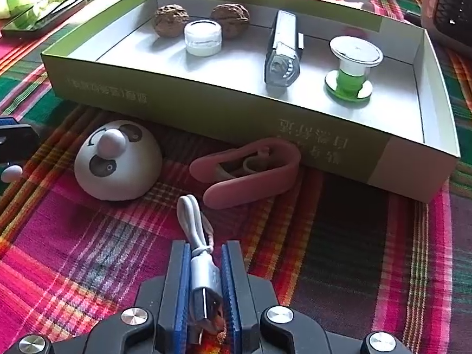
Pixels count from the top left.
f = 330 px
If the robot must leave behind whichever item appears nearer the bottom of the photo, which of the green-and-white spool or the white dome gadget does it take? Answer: the green-and-white spool
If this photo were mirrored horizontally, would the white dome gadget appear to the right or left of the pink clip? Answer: right
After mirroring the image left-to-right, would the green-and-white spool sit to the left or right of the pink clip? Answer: left
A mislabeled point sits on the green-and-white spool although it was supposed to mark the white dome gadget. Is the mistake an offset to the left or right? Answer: right
